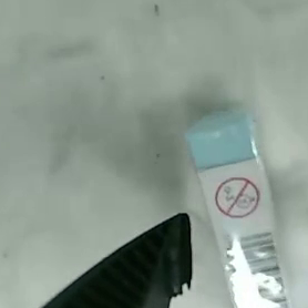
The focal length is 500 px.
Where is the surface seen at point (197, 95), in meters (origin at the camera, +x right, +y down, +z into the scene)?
(0.011, -0.014, 0.120)

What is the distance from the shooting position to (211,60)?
117 millimetres

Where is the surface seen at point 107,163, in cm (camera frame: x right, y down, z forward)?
(-1.2, 0.2, 12.8)

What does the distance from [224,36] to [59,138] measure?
0.048 m

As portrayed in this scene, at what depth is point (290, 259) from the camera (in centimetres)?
13.3

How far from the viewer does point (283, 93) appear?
118 mm

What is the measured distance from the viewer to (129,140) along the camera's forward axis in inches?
4.94

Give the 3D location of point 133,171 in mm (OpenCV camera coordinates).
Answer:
(-5, 4, 128)

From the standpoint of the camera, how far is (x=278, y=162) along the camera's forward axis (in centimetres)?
12.3

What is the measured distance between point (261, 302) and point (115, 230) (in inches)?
1.68

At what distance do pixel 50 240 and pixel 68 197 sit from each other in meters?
0.014

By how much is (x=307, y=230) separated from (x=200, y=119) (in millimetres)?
42

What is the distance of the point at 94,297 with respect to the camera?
0.326ft

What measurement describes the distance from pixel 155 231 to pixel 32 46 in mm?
52

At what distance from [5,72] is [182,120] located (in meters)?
0.043

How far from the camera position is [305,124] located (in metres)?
0.120

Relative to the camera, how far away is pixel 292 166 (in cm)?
12.3

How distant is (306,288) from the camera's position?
0.136m
